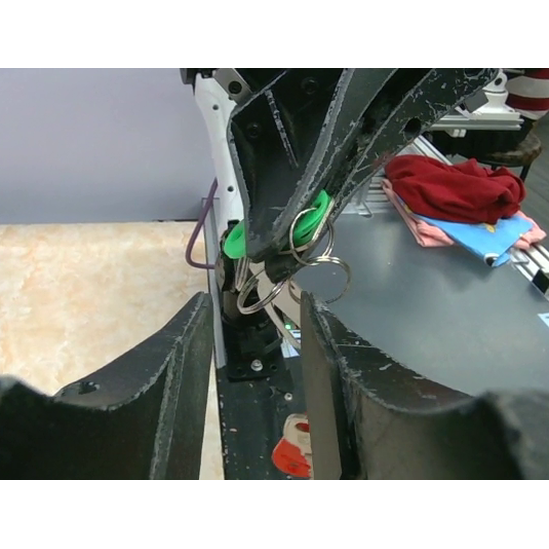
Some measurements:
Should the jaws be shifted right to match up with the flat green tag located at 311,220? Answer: Yes
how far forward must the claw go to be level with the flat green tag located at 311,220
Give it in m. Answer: 0.019 m forward.
